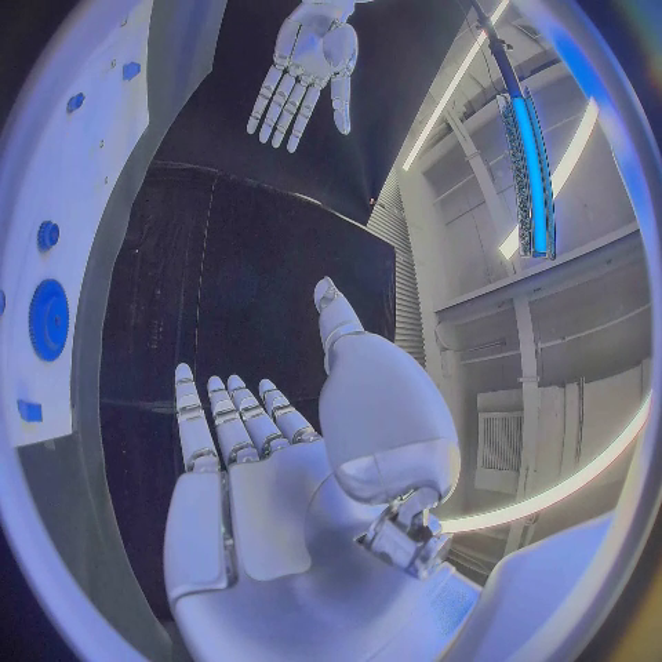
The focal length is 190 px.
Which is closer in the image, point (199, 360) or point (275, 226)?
point (199, 360)

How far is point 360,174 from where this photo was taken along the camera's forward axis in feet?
3.049

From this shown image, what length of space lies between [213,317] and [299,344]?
0.386 m

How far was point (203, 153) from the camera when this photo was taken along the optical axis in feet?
1.926

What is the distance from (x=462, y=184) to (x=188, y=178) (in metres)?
2.937

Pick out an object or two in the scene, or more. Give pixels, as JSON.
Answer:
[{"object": "disc", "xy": [48, 320]}]

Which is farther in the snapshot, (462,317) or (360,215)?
(462,317)

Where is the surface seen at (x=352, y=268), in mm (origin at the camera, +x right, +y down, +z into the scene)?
(149, -267, 984)

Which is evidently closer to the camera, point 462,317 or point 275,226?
point 275,226

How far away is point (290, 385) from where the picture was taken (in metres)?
0.813

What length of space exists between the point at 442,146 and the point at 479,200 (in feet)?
2.903

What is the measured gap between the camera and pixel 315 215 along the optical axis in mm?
887

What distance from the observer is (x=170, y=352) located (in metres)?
0.571

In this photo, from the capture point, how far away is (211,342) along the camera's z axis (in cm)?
66.4

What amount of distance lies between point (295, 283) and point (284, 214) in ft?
0.905

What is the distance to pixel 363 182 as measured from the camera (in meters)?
0.961

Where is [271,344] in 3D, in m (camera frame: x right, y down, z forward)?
(-0.231, 0.050, 0.780)

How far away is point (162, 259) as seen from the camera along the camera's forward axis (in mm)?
542
